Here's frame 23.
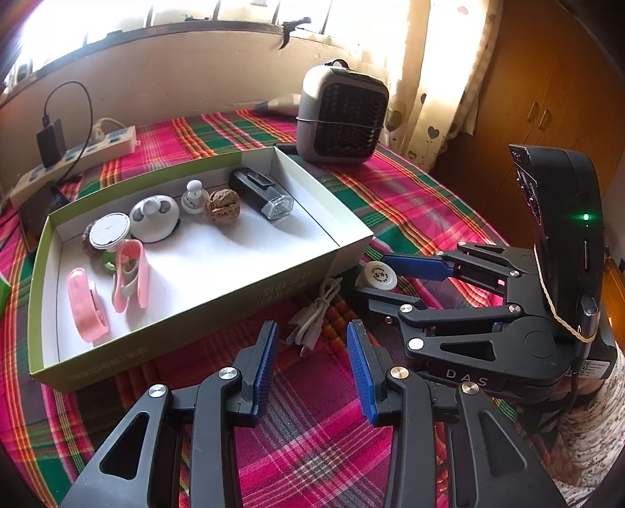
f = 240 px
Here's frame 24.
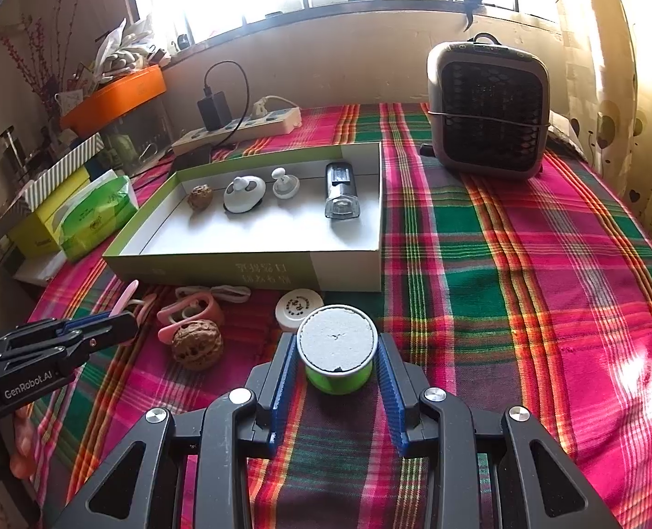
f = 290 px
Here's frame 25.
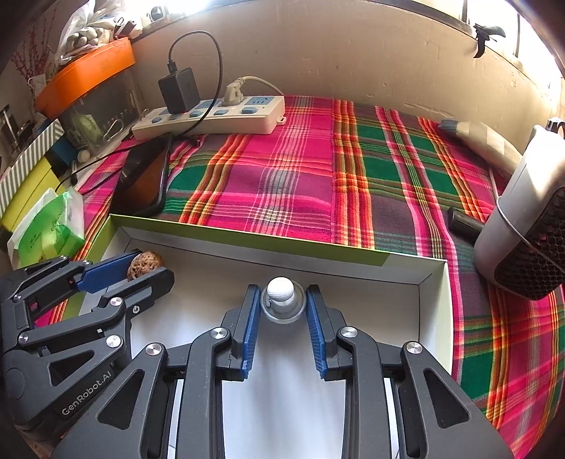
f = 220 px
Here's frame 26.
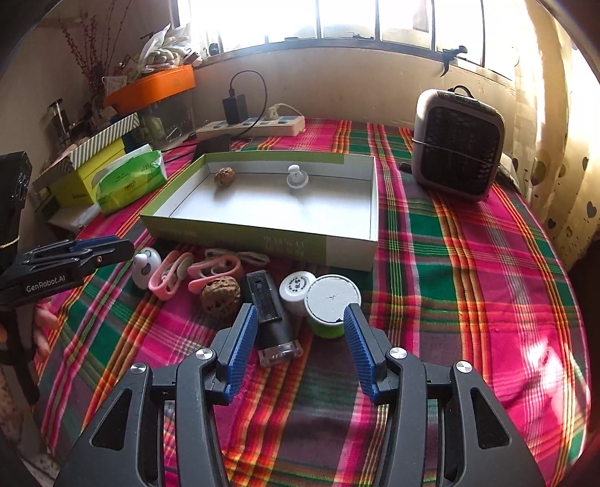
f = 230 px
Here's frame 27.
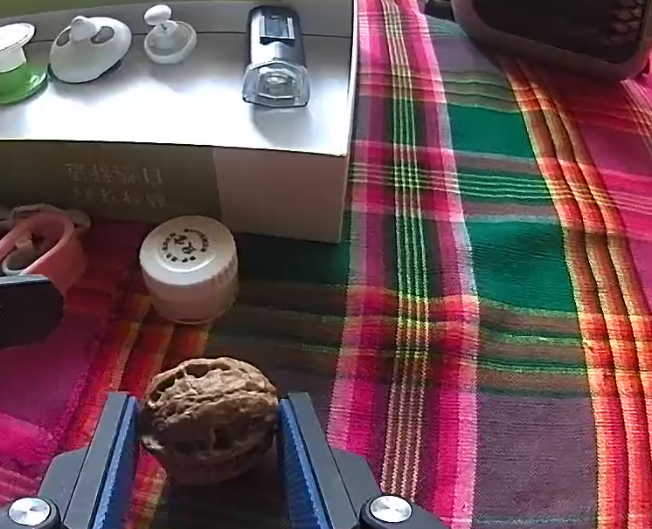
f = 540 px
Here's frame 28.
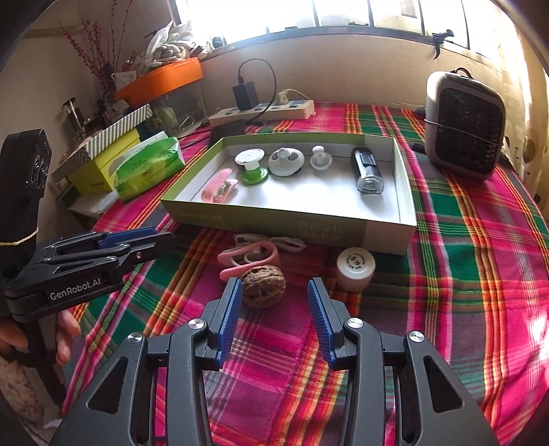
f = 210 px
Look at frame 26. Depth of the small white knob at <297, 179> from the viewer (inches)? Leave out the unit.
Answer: 10.2
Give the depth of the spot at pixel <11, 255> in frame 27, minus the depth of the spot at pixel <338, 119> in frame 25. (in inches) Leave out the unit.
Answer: -4.4
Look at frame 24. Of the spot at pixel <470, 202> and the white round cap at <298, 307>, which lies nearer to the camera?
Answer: white round cap at <298, 307>
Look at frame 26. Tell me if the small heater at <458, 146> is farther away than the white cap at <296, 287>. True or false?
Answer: True
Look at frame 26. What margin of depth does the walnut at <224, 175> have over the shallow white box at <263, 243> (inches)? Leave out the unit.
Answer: 3.3
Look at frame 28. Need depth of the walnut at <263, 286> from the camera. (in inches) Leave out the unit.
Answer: 5.1
